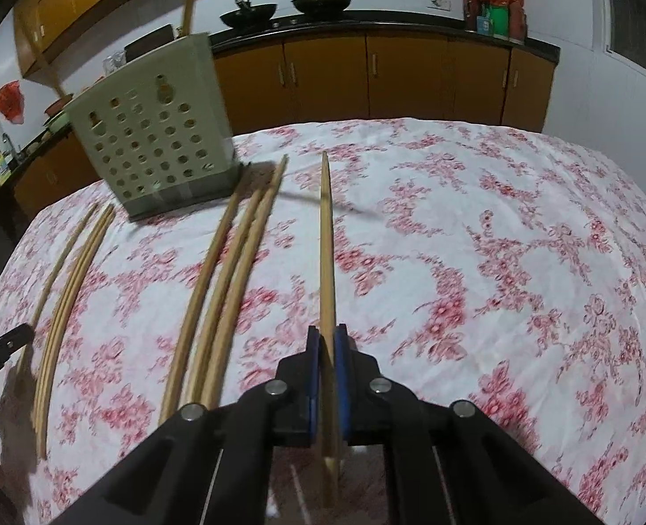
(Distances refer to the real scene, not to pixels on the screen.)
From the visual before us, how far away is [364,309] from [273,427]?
0.09 m

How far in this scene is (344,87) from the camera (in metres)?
1.12

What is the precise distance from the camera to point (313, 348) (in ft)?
0.33

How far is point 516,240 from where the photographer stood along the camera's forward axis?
6.36 inches

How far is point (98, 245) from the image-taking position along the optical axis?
0.695ft

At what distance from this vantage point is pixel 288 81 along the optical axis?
108.4 centimetres

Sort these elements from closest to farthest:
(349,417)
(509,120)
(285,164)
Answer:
(349,417)
(285,164)
(509,120)

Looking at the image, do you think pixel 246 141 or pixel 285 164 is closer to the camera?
pixel 285 164

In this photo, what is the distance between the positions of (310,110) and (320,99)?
0.255ft

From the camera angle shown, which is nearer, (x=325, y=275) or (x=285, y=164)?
(x=325, y=275)

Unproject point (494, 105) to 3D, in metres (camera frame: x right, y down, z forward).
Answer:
(0.956, -0.887, 1.112)

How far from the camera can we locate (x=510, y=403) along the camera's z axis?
0.10 meters

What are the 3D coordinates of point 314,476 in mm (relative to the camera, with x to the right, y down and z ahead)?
(-4, 91, 89)

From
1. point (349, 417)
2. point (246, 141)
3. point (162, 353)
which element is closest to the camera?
point (349, 417)

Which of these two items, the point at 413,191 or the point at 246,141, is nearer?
the point at 413,191

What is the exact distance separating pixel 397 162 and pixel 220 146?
0.16 meters

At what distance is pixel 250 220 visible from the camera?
196 mm

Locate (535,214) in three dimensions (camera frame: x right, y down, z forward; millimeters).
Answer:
(182, -43, 178)

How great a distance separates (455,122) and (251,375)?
0.38 meters

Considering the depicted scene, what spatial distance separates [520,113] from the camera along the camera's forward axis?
43.82 inches

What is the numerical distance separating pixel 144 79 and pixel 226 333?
0.19 metres

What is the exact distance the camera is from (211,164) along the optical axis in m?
0.20

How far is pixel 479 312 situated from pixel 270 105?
4.487 ft
